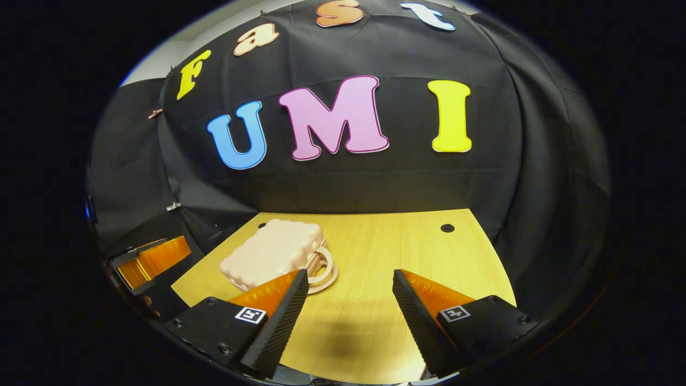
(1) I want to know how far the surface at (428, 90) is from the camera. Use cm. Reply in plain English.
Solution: The surface at (428, 90) is at a depth of 45.9 cm.
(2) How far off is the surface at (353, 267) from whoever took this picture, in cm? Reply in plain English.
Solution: The z-distance from the camera to the surface at (353, 267) is 50.3 cm.
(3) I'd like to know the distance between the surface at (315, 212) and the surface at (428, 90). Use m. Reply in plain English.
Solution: The vector from the surface at (315, 212) to the surface at (428, 90) has a length of 0.758 m.
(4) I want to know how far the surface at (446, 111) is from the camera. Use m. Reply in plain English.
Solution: The surface at (446, 111) sits 0.483 m from the camera.
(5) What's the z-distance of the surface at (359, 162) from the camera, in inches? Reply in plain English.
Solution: The surface at (359, 162) has a depth from the camera of 25.5 in.
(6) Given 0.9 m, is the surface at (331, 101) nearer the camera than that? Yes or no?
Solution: yes
